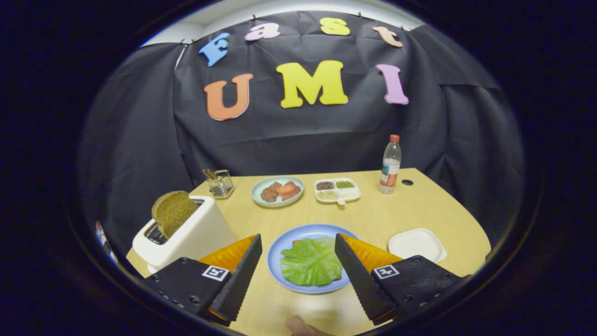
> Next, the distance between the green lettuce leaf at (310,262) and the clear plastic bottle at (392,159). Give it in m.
0.416 m
